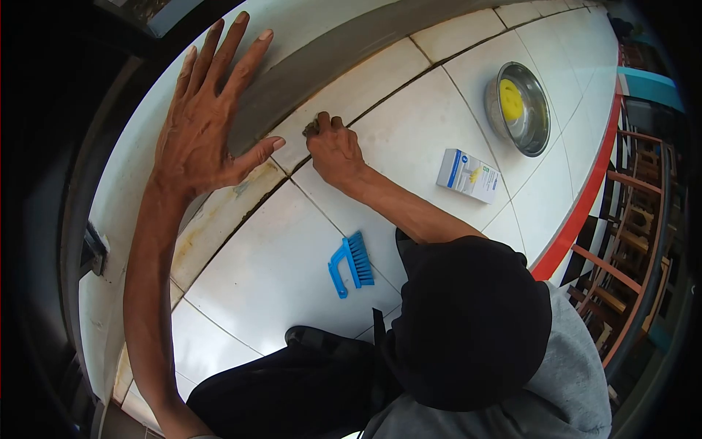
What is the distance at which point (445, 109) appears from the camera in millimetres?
407

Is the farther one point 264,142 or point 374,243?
point 374,243

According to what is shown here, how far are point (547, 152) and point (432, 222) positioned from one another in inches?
23.38

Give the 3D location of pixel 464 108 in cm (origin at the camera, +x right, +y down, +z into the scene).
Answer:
(24.0, -26.2, 41.3)

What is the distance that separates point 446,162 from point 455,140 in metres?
0.06

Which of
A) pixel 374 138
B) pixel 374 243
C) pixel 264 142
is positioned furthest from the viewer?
pixel 374 243

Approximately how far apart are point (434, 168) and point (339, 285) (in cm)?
31.7

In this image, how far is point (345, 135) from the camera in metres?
0.31

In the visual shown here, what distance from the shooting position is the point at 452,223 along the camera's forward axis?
29.9 centimetres

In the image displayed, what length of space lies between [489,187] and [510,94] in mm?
234

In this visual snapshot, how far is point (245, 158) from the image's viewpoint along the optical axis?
18.5 cm

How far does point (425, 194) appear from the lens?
1.478ft

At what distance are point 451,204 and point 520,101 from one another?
31.9 centimetres

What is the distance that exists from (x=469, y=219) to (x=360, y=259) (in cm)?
27.8

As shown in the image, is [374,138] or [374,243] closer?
[374,138]

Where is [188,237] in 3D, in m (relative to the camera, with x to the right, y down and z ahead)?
(-0.373, 0.027, 0.397)

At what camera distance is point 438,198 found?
0.46 metres

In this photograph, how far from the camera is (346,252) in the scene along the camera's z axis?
44.0cm

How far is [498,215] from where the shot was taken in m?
0.52

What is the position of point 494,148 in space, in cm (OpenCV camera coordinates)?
(34.1, -19.2, 46.0)

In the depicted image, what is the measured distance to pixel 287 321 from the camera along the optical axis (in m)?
0.48

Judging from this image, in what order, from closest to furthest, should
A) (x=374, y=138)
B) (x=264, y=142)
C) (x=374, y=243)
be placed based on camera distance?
(x=264, y=142) < (x=374, y=138) < (x=374, y=243)
